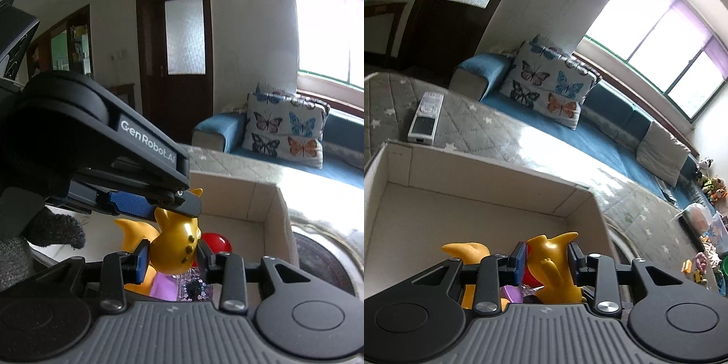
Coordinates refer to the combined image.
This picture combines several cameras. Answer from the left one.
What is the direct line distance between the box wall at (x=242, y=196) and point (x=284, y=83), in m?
~1.80 metres
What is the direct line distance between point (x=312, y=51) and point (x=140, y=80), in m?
~1.98 metres
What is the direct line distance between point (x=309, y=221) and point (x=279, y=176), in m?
~0.15 metres
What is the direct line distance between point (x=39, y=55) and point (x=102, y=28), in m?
~1.75 metres
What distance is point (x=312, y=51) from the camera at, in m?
~1.46 metres
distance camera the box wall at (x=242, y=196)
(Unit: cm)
~28 centimetres
